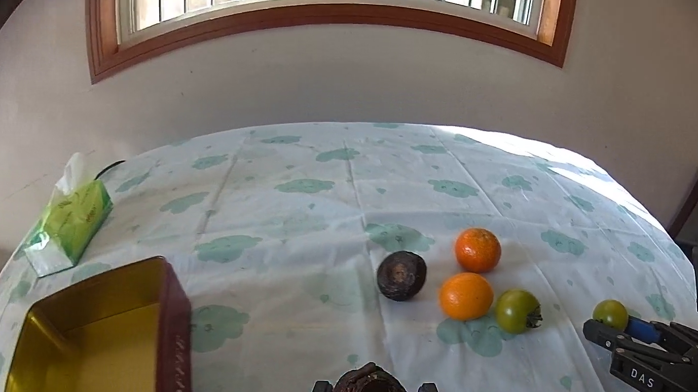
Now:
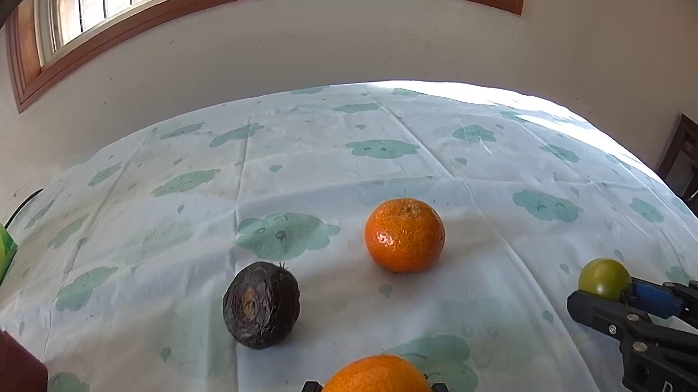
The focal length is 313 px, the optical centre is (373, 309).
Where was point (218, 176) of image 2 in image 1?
[335, 187]
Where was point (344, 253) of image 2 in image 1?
[439, 256]
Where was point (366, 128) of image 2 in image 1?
[440, 169]
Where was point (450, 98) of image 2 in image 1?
[499, 147]
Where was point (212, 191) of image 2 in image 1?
[334, 198]
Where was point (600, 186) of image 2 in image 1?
[606, 231]
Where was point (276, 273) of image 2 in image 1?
[417, 258]
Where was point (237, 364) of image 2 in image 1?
[381, 308]
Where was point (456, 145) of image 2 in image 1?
[504, 192]
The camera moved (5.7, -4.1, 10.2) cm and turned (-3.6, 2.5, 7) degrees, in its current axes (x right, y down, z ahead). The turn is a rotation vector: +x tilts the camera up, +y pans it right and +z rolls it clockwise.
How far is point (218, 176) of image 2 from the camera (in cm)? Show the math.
Match in image 1: (335, 187)
Lens distortion: too large to triangulate
Estimated depth ≈ 23.0 cm
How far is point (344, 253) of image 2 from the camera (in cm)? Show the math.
Match in image 1: (439, 256)
Lens distortion: small
Corrected for the turn = (439, 256) rotated by (3.6, -2.5, -7) degrees = (418, 229)
Parallax in x = 418 - 344 = 74 px
Pixels from centre = 418 - 373 = 45 px
Depth = (focal length · move right - pixels from centre · move ahead) / parallax = (313 · 5.7 - 45 · 10.2) / 74 = (1784.1 - 459) / 74 = 1325.1 / 74 = 17.9 cm
